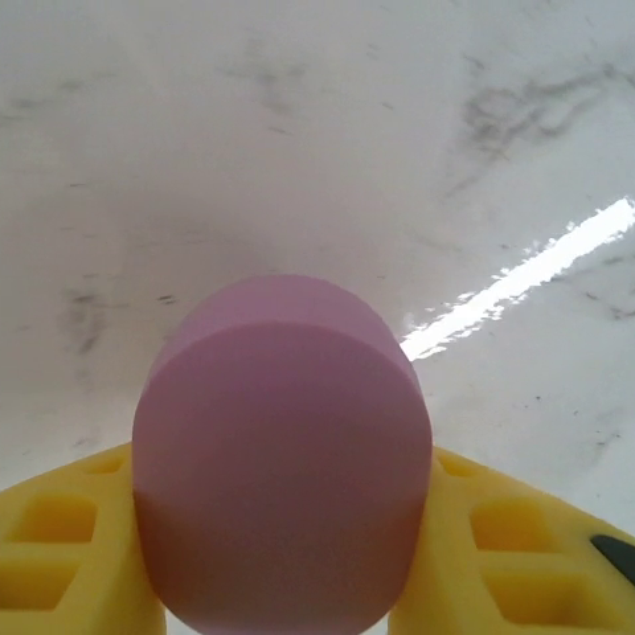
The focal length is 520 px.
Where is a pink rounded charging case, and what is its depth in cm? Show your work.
Location: (283, 437)
Edges: (132, 455), (430, 455)
Apparent size = 430 - 132 = 298 px
True size: about 3.9 cm
Depth = focal length * true size / apparent size = 520 * 3.9 / 298 = 6.8 cm
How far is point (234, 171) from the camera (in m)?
0.094
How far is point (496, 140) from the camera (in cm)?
9.4
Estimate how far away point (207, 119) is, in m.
0.090
